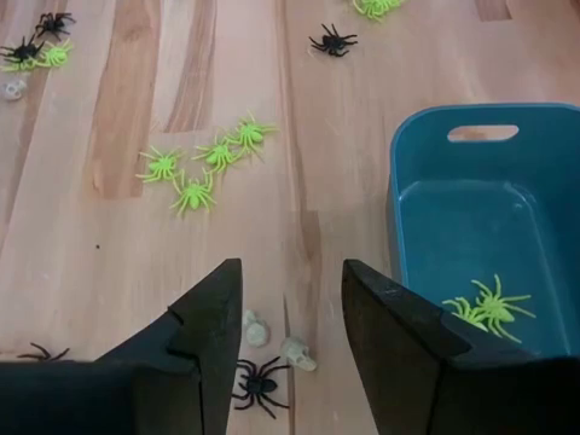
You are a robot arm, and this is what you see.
Input: The spot at pixel (115,318) is how far from the camera? Measure in centimeters.
Output: 21.3
Input: Based on this photo, what's the distance between the teal bin at (508,134) and the spot at pixel (185,30)? Measure in centimeters.
Output: 23.8
Input: camera to the teal bin at (508,134) distance pls
Measure in centimeters.
Output: 21.2
Input: The spot at pixel (185,30) is how far from the camera? Measure in centimeters.
Output: 30.0
Input: What's the camera's distance to the spot at pixel (213,227)? Measure in centimeters.
Output: 23.3
Input: From where this photo was taken, how far away is the spot at pixel (193,73)? Measure in centimeters.
Output: 28.3
Input: Camera-to-spot at pixel (337,202) range? Measure in centimeters.
Output: 23.8
